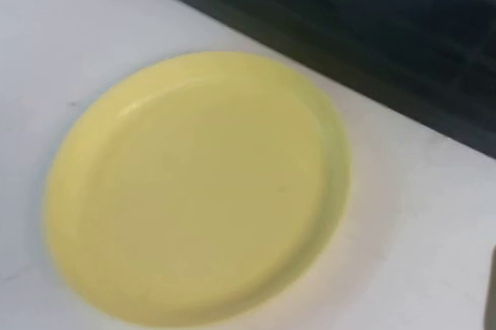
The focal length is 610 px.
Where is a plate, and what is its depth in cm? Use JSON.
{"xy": [197, 184], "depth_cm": 39.2}
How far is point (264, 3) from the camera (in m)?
0.43
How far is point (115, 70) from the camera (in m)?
0.45
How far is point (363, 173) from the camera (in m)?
0.39
